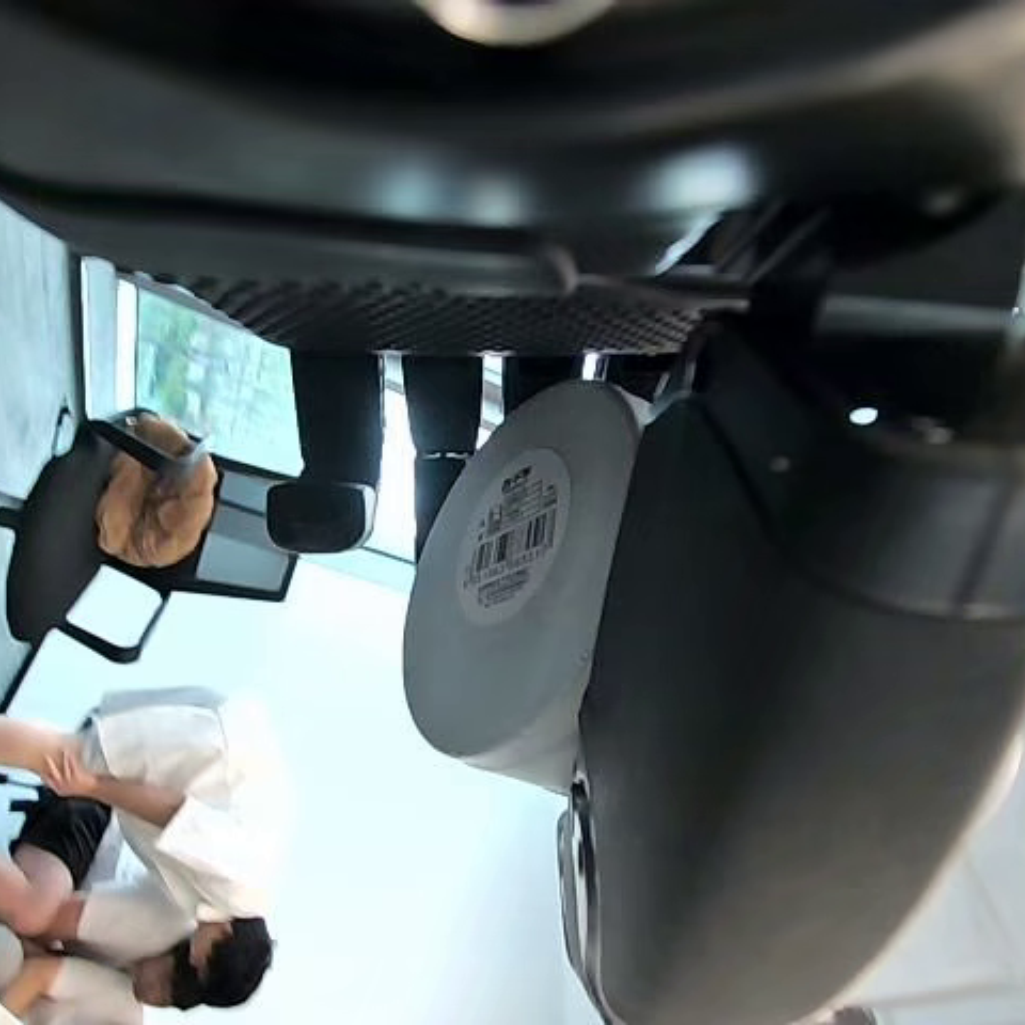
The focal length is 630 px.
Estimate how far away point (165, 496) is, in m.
1.397
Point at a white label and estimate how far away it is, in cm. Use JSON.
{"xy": [515, 539], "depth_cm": 9.7}
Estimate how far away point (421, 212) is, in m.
0.049
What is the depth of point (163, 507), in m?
1.405
